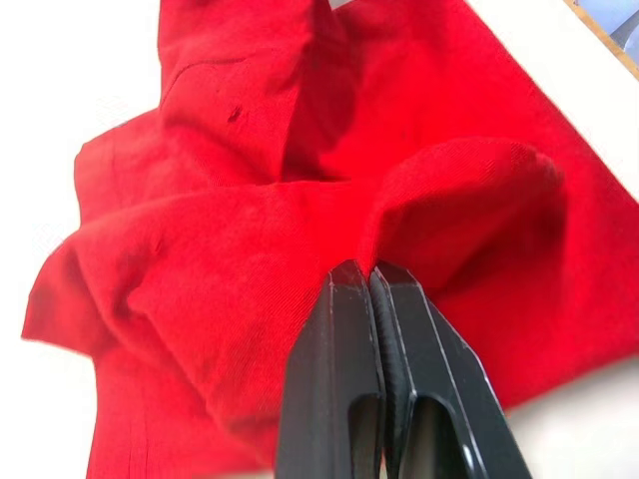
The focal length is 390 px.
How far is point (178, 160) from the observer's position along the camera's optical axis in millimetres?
143

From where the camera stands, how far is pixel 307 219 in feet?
0.368

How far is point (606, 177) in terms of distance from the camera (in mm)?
110

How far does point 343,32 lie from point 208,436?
0.156 m

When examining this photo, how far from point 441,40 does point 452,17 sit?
0.60 inches

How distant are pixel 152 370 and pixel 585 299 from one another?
124mm

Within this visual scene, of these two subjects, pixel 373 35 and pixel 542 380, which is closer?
pixel 542 380

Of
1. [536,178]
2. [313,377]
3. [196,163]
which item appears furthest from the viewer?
[196,163]

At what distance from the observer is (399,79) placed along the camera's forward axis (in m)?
0.158

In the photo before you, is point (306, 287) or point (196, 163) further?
point (196, 163)

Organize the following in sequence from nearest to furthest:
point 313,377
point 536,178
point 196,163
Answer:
point 313,377 < point 536,178 < point 196,163

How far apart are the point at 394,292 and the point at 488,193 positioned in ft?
0.113

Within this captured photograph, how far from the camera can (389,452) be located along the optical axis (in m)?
0.062

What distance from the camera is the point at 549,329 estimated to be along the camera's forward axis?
9.5 centimetres

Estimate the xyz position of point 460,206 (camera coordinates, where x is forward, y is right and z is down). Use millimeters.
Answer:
(88, 32, -7)

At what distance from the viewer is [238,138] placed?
0.446ft

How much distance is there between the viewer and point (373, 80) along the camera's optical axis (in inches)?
6.22

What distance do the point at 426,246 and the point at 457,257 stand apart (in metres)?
0.010

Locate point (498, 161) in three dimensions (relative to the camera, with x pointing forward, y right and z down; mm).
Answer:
(87, 40, -17)

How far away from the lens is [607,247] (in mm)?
98

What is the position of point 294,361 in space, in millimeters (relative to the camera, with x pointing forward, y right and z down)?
(65, -4, 21)

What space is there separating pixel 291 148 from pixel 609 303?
0.100 m

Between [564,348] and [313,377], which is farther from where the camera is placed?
[564,348]
